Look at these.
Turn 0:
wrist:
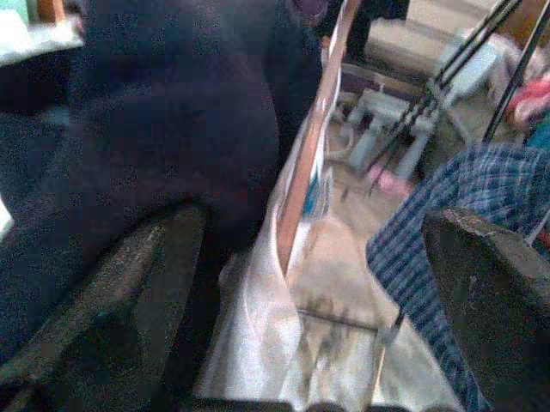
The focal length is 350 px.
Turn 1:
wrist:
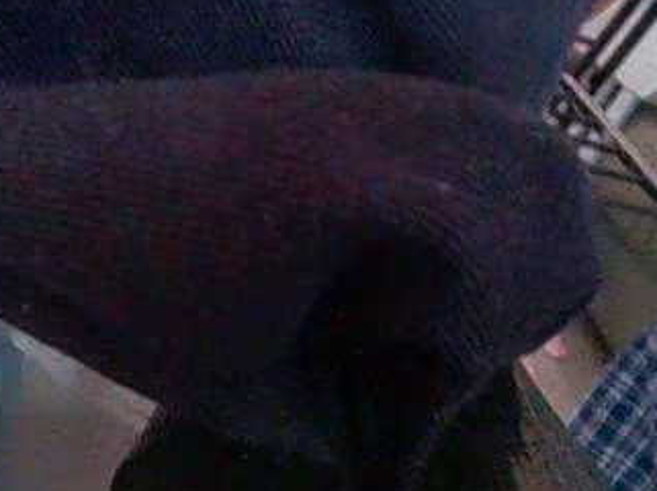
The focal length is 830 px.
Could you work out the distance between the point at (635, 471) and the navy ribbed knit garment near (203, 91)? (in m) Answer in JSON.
{"value_m": 0.417}
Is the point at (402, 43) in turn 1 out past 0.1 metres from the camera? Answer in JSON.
{"value": false}
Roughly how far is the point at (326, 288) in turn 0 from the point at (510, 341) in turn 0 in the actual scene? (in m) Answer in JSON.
{"value_m": 0.953}
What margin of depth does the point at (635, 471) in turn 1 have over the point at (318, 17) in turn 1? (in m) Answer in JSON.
{"value_m": 0.360}
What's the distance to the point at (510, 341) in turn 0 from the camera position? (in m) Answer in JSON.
{"value_m": 0.064}
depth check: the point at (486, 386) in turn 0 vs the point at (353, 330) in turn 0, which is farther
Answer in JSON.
{"value": "point at (353, 330) in turn 0"}
